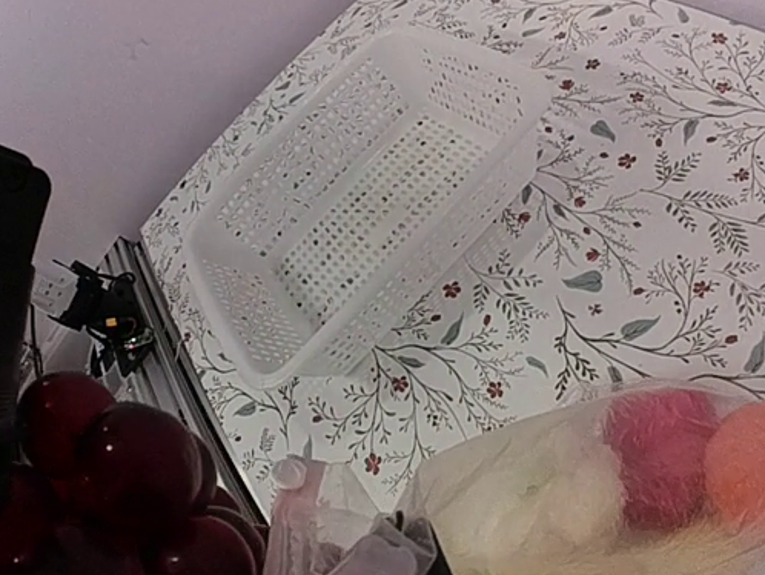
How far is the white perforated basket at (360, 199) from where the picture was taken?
Approximately 58.3 cm.
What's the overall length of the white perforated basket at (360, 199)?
That's around 34.8 cm.
